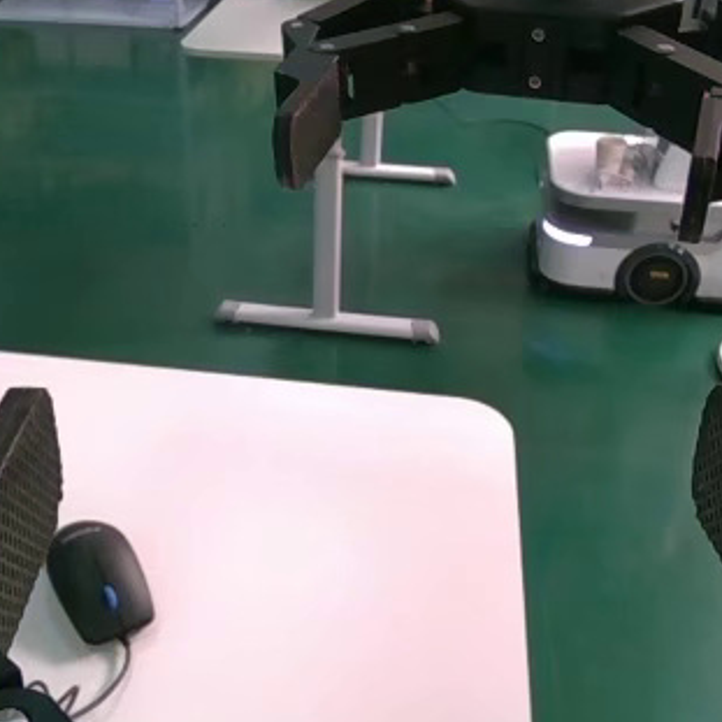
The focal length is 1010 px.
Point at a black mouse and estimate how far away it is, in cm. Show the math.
Pixel: (89, 562)
Edge pixels: (70, 524), (125, 634)
Span in the image = √((125 - 70)² + (634 - 524)²) = 123 px
Physical span ≈ 7.7 cm
Depth = focal length · physical span / span in the image = 1010 · 7.7 / 123 = 63.2 cm
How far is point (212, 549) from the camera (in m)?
0.712
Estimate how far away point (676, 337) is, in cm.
225.6
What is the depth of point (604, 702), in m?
1.468
